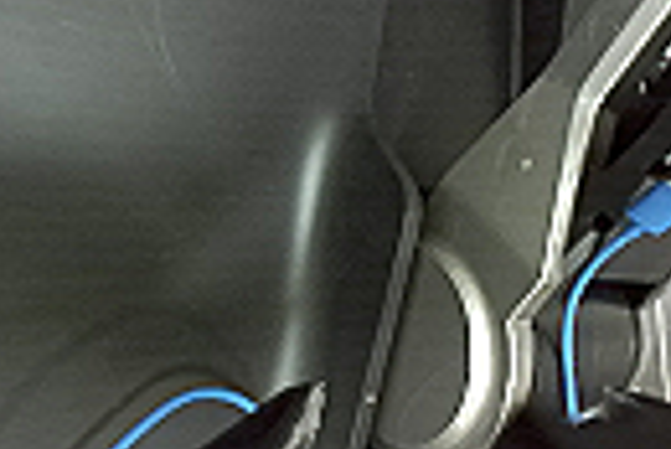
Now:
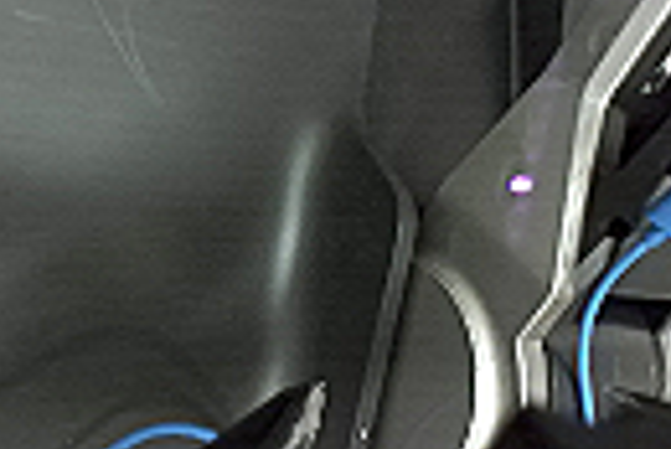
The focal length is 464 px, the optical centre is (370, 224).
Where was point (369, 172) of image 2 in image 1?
[378, 164]
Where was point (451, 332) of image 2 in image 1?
[451, 311]
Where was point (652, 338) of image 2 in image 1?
[632, 314]
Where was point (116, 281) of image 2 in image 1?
[154, 264]
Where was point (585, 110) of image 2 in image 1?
[579, 111]
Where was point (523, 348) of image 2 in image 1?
[513, 328]
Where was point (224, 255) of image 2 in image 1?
[247, 240]
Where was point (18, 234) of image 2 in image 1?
[71, 225]
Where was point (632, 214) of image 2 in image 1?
[615, 209]
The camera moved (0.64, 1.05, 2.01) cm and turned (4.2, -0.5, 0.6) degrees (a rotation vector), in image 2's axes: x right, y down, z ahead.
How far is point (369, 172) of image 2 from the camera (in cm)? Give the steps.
In image 1: (378, 164)
Lens distortion: small
Without the rotation = (378, 164) rotated by (-4.2, 0.5, -0.6) degrees = (382, 198)
Disparity in y = 198 − 172 = 26 px
Pixels from centre = 198 − 224 = -26 px
Depth = (focal length × move down − pixels from centre × move ahead) ÷ disparity = (464 × 1.05 − (-26) × 2.01) ÷ 26 = (487.2 − (-52.26)) ÷ 26 = 539.46 ÷ 26 = 20.7 cm
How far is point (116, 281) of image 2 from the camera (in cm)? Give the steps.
In image 1: (154, 264)
Lens distortion: small
Without the rotation = (154, 264) rotated by (-4.2, 0.5, -0.6) degrees = (158, 301)
Disparity in x = 158 − 116 = 42 px
Pixels from centre = 158 − 370 = -212 px
Depth = (focal length × move right − pixels from centre × move ahead) ÷ disparity = (464 × 0.64 − (-212) × 2.01) ÷ 42 = (296.96 − (-426.12)) ÷ 42 = 723.08 ÷ 42 = 17.2 cm
